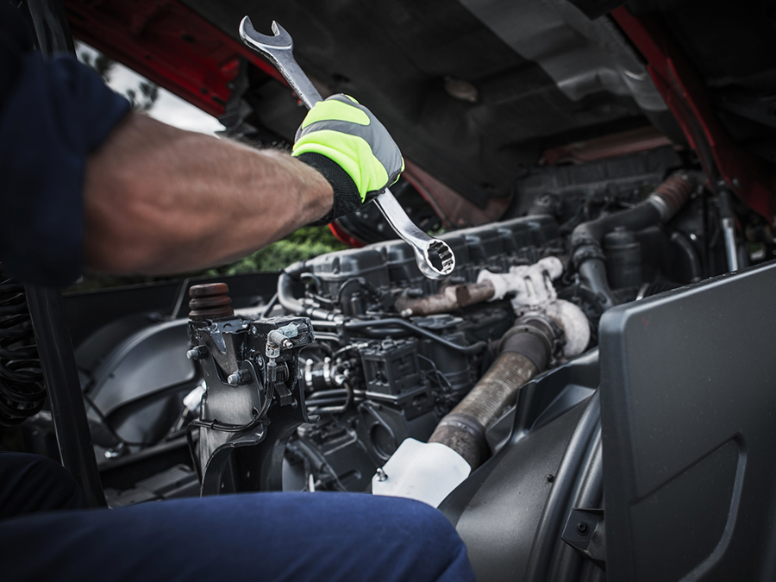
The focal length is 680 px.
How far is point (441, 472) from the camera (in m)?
0.97
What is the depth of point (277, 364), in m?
0.84
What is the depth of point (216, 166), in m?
0.58
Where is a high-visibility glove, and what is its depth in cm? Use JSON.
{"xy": [347, 153], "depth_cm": 69.3}
